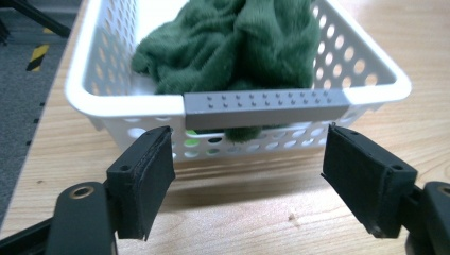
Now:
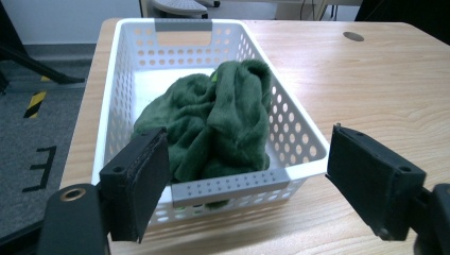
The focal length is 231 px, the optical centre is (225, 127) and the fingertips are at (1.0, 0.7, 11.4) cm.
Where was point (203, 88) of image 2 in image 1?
[225, 1]
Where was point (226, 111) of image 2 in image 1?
[263, 9]
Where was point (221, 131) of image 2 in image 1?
[255, 34]
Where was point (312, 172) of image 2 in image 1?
[380, 99]
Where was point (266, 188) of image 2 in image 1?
[315, 114]
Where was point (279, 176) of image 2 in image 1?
[336, 98]
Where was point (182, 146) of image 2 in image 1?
[196, 68]
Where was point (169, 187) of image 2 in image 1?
[182, 97]
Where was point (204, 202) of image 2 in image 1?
[228, 126]
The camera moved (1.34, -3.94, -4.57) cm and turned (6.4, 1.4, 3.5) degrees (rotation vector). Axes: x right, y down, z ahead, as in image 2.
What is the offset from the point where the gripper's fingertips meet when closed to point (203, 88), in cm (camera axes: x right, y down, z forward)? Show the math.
In image 1: (225, 1)
Lens distortion: small
With the camera's turn undone = (225, 1) rotated by (-6.4, -1.4, -3.5) degrees = (213, 33)
Parallax in y = 33 − 88 = -55 px
Pixels from centre = 33 − 127 = -94 px
Depth = (focal length × move down − pixels from centre × move ahead) / parallax = (231 × (-3.94) − (-94) × (-4.57)) / (-55) = (-910.14 − 429.58) / (-55) = -1339.72 / (-55) = 24.4 cm
Right of the camera = (x − centre x) × depth / focal length = (203 − 225) × 24.4 / 231 = -2.3 cm
Down from the camera = (y − centre y) × depth / focal length = (88 − 127) × 24.4 / 231 = -4.1 cm
Offset = (right, down, depth) − fingertips = (-2.3, -4.1, 24.4) − (1.0, 0.7, 11.4) = (-3.3, -4.8, 13.0) cm
Between the fingers? no
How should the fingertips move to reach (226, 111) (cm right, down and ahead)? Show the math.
In image 1: (263, 9)
Lens distortion: small
With the camera's turn undone = (263, 9) rotated by (-6.4, -1.4, -3.5) degrees = (249, 38)
Parallax in y = 38 − 111 = -73 px
Pixels from centre = 38 − 127 = -89 px
Depth = (focal length × move down − pixels from centre × move ahead) / parallax = (231 × (-3.94) − (-89) × (-4.57)) / (-73) = (-910.14 − 406.73) / (-73) = -1316.87 / (-73) = 18.0 cm
Right of the camera = (x − centre x) × depth / focal length = (226 − 225) × 18.0 / 231 = 0.1 cm
Down from the camera = (y − centre y) × depth / focal length = (111 − 127) × 18.0 / 231 = -1.2 cm
Offset = (right, down, depth) − fingertips = (0.1, -1.2, 18.0) − (1.0, 0.7, 11.4) = (-0.9, -1.9, 6.6) cm
Between the fingers? no
